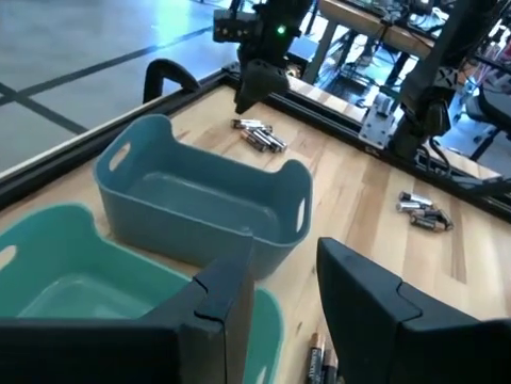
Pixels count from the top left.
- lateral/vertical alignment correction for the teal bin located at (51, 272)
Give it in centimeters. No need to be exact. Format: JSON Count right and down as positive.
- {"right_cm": -19, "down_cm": 11}
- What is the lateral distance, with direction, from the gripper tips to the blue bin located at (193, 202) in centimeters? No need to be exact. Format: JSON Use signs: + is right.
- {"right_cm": -9}
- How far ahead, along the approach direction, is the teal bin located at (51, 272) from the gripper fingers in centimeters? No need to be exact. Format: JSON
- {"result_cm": 16}
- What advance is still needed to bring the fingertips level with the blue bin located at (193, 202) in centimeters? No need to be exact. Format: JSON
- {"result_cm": 29}
